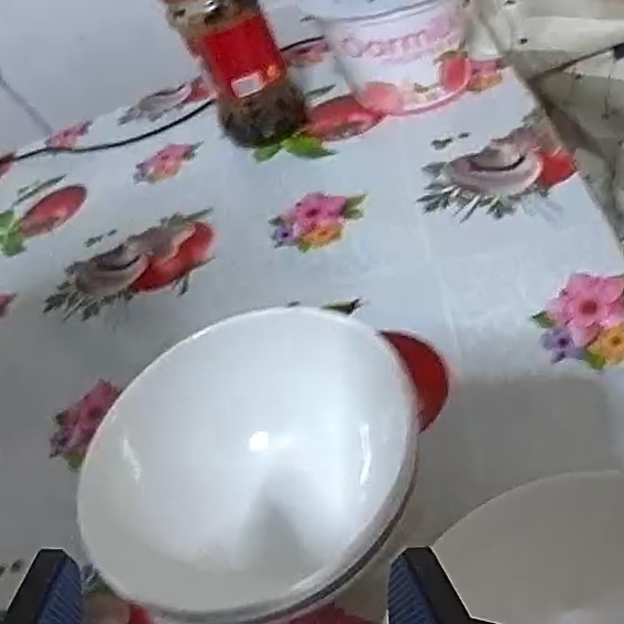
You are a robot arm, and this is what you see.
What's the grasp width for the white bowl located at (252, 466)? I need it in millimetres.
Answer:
around 110 millimeters
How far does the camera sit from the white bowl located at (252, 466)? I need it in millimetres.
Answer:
around 243 millimeters
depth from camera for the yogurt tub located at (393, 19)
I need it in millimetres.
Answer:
around 362 millimeters
